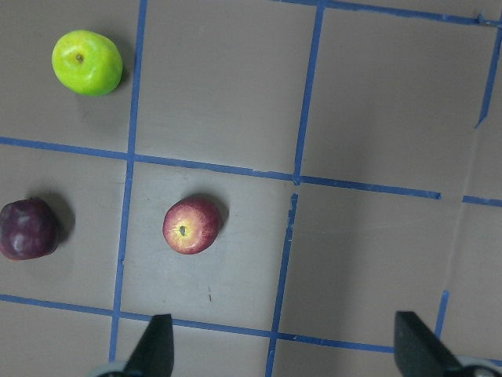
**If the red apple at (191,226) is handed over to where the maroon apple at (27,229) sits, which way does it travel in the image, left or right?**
left

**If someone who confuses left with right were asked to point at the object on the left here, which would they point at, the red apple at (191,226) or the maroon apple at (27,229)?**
the red apple

